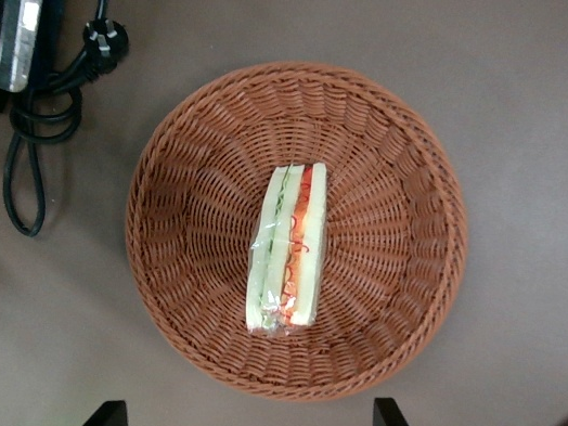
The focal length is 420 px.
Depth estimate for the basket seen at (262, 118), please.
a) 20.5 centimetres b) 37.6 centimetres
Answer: b) 37.6 centimetres
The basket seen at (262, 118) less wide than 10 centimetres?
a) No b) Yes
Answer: a) No
